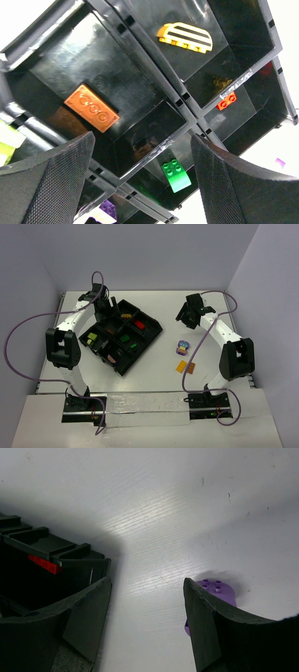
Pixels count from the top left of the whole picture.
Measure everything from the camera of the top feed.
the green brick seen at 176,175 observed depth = 296 millimetres
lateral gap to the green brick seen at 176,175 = right: 50 millimetres
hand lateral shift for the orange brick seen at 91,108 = left: 67 millimetres
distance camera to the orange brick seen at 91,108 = 229 millimetres
